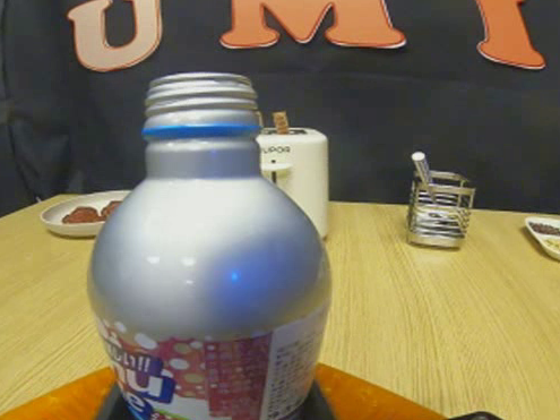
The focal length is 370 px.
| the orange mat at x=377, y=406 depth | 100 mm |
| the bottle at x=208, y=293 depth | 76 mm |
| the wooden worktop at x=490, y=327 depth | 298 mm |
